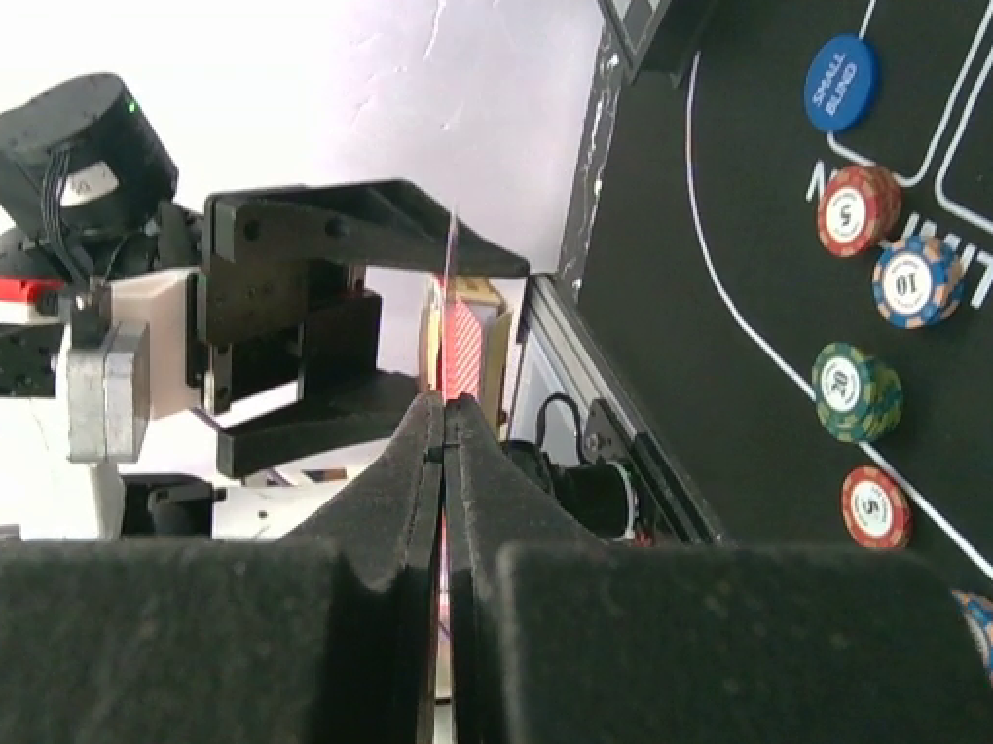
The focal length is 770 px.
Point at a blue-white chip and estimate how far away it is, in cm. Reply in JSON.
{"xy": [840, 82], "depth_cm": 39.1}
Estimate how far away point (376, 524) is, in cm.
8.2
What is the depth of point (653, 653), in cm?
3.1
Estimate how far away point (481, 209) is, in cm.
81.5
